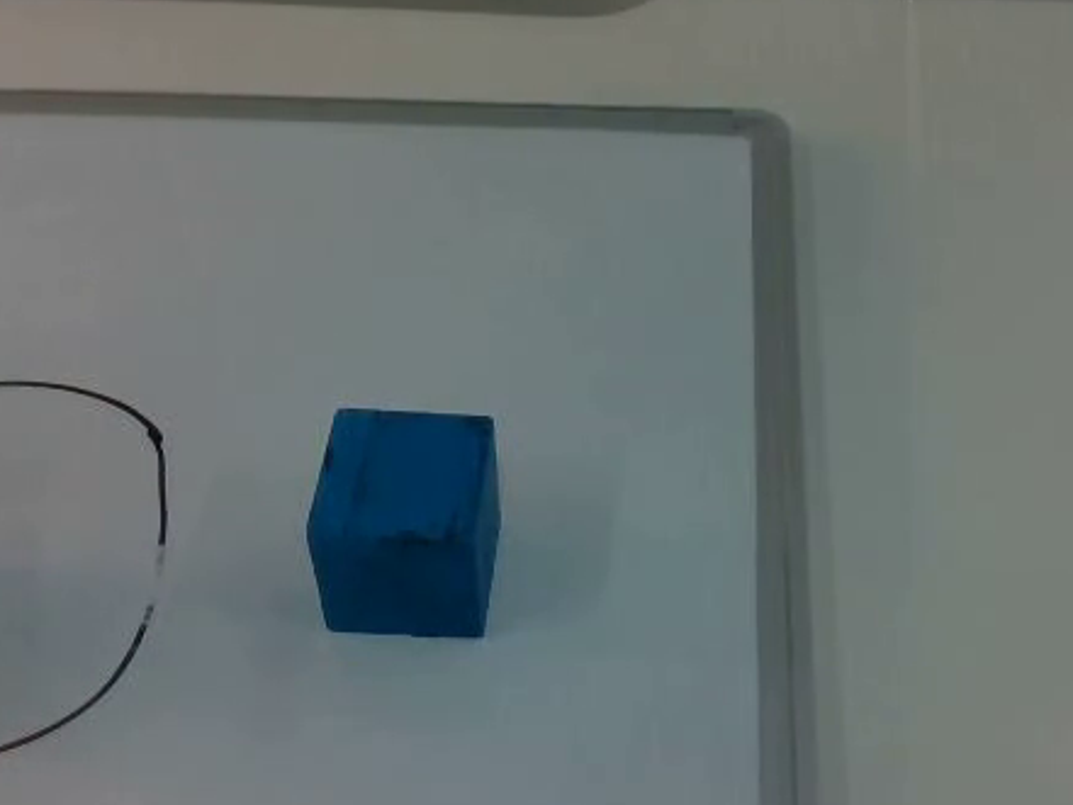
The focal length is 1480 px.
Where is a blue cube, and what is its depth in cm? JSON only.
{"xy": [405, 516], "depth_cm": 42.7}
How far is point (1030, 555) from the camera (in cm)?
49.2
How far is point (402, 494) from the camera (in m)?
0.433
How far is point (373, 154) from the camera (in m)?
0.621
